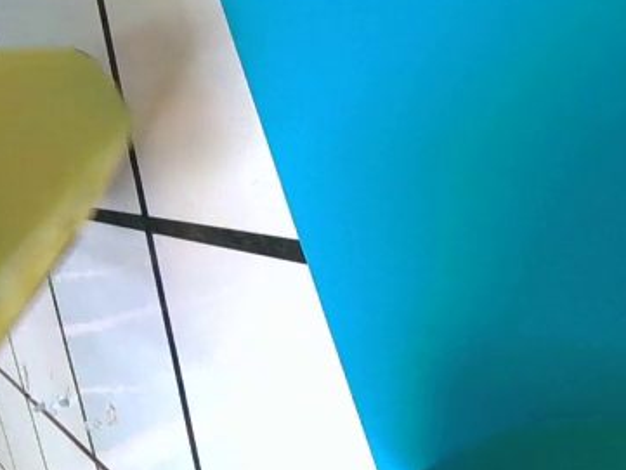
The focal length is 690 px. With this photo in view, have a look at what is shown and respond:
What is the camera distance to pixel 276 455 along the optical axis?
141 mm

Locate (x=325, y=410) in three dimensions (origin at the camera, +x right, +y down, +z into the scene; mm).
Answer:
(2, 31, 121)

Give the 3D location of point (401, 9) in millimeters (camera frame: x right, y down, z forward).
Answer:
(11, -27, 84)

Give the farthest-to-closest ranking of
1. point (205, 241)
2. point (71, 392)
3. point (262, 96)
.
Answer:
1. point (71, 392)
2. point (205, 241)
3. point (262, 96)

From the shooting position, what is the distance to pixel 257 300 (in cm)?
13.1

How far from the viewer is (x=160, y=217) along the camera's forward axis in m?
0.16

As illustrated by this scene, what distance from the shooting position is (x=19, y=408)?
1.220ft

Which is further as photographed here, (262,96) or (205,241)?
(205,241)

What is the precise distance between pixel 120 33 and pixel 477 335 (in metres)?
0.11

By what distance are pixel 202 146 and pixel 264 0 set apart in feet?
0.12

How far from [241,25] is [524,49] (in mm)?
55

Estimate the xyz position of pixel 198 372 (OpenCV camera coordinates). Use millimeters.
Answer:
(-27, 32, 163)

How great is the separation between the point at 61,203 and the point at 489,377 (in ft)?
0.21

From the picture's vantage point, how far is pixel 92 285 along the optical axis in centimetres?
21.3

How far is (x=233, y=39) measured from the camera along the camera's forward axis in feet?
0.38

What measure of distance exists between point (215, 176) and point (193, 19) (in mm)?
28

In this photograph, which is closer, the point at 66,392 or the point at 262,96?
the point at 262,96

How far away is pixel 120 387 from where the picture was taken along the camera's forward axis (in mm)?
216

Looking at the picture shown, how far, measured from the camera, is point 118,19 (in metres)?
0.15

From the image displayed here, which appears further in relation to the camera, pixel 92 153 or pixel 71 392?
pixel 71 392

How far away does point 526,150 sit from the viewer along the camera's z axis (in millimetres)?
74

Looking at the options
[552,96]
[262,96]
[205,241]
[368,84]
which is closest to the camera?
[552,96]

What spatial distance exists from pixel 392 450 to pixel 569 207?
0.05 meters
